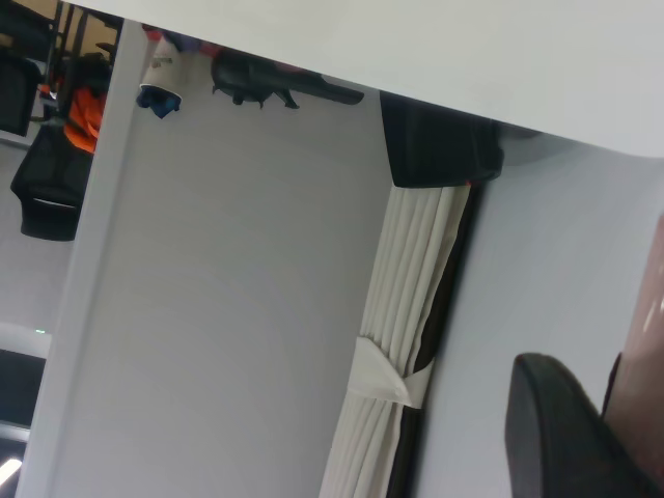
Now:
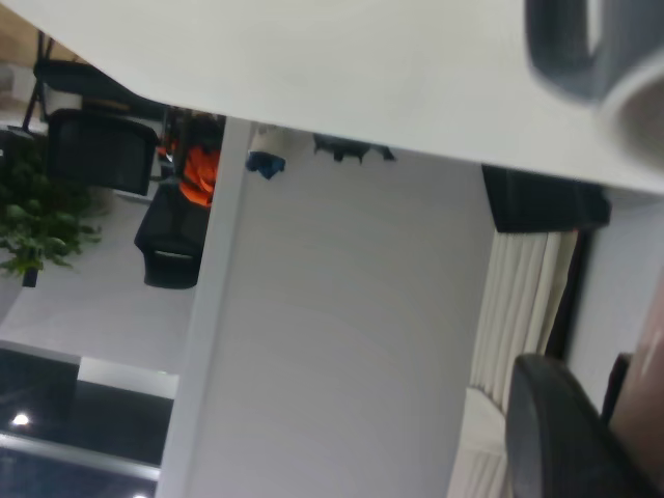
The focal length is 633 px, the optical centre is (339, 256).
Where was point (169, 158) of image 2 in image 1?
[53, 96]
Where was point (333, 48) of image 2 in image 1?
out of view
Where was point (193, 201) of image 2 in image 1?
[78, 147]
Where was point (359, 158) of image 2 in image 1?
[260, 103]
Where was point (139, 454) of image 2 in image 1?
[10, 416]
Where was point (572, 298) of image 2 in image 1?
[460, 252]
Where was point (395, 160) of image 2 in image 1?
[297, 108]
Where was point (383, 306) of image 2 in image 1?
[278, 257]
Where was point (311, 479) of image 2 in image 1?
[196, 431]
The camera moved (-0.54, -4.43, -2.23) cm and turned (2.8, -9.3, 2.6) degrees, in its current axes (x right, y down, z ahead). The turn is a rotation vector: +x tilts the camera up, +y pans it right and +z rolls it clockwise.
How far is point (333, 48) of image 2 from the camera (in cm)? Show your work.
Same point in image 1: out of view, so can't triangulate
Depth by eye ≈ 38.7 cm
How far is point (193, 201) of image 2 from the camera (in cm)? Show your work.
Same point in image 1: (78, 147)
Lens distortion: small
Corrected for the turn = (78, 147) rotated by (-2.8, 9.3, -2.6) degrees = (189, 192)
Parallax in y = 192 − 201 = -9 px, too small to triangulate
Depth by eye ≈ 371.4 cm
